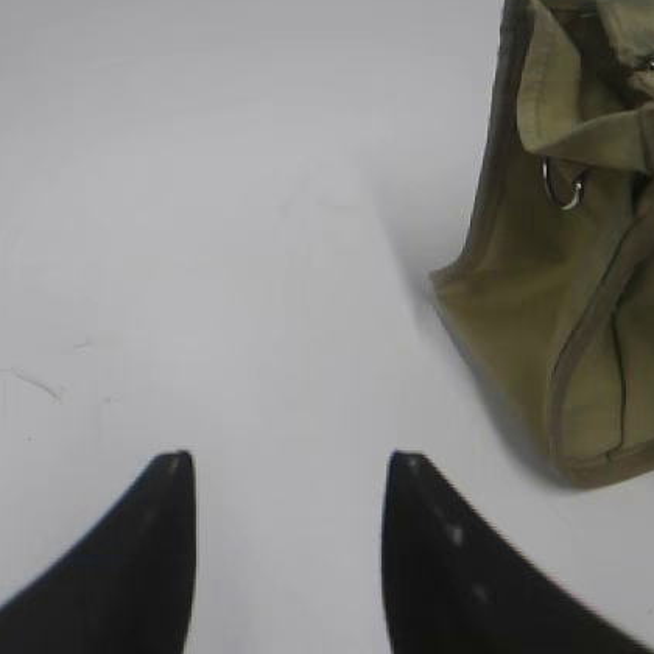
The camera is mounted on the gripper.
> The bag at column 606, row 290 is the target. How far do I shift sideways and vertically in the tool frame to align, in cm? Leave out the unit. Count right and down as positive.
[13.2, 3.1]
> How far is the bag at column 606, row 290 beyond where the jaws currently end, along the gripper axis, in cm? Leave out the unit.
19.7
